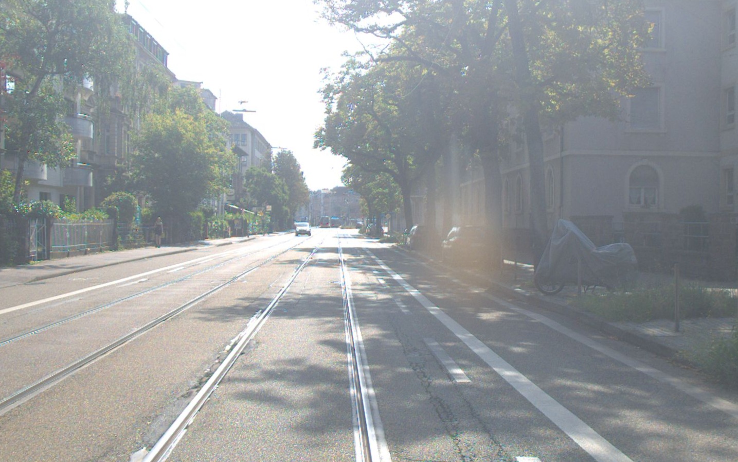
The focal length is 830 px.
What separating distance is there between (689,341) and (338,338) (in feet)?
14.3

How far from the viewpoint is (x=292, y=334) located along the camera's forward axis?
11.4m

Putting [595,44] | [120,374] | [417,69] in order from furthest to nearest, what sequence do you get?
[417,69] > [595,44] > [120,374]

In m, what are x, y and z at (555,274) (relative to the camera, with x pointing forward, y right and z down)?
(17.45, 3.91, 0.88)

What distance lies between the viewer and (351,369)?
8.72 meters

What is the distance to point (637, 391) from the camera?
26.1 ft

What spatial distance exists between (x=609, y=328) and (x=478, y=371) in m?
4.72

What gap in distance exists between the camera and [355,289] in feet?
63.3

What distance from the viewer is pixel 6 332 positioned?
1157 cm

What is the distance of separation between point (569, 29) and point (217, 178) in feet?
153

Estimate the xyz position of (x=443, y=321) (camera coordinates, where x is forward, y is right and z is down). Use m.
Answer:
(13.05, 1.16, 1.35)

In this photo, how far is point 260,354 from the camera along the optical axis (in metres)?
9.71

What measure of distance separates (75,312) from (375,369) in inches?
287

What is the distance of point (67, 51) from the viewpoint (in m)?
34.7

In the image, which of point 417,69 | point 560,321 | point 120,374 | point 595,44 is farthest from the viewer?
point 417,69

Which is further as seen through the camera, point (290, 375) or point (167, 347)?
point (167, 347)

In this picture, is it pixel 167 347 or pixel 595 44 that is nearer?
pixel 167 347

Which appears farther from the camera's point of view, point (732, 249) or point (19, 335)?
point (732, 249)

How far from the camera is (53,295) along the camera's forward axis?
17.5 m

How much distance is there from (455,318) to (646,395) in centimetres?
580

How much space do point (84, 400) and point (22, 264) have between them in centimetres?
2282

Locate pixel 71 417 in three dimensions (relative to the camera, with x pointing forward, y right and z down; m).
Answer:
(6.55, -2.34, 1.40)

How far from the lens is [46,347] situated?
10072 millimetres
